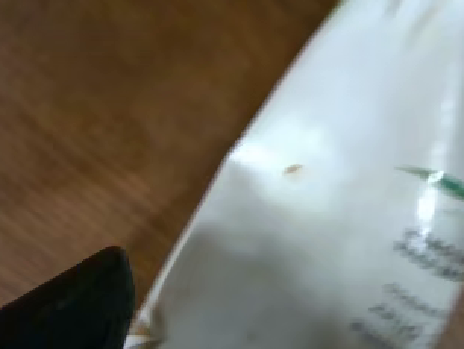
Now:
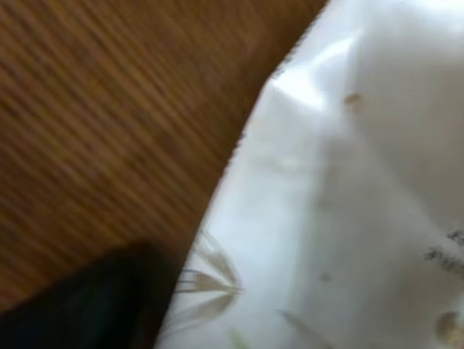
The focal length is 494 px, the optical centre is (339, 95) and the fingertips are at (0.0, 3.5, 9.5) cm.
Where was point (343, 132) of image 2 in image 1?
[283, 200]
